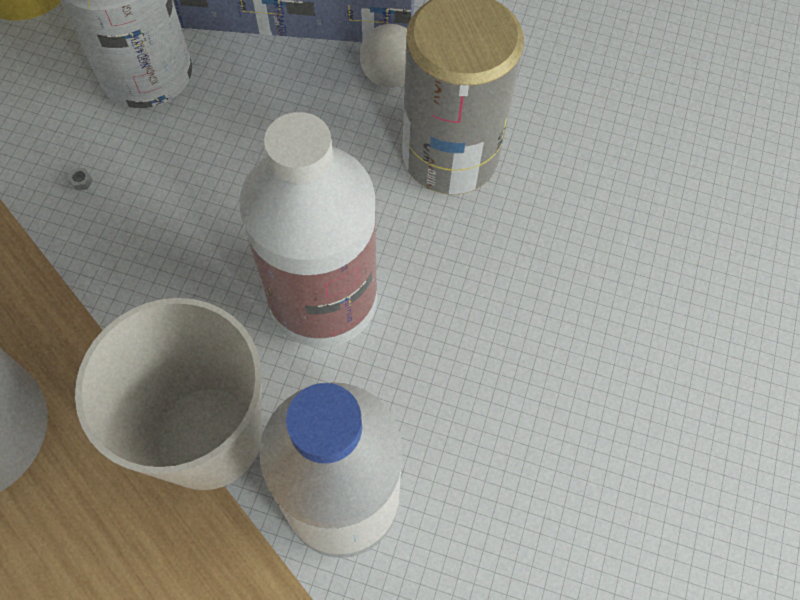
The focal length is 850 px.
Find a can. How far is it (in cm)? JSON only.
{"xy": [458, 91], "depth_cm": 46.7}
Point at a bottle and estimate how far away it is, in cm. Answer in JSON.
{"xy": [312, 233], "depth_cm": 40.7}
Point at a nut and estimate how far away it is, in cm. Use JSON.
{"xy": [77, 175], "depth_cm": 56.7}
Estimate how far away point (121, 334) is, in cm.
42.4
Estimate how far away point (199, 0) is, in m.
0.60
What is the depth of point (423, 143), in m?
0.52
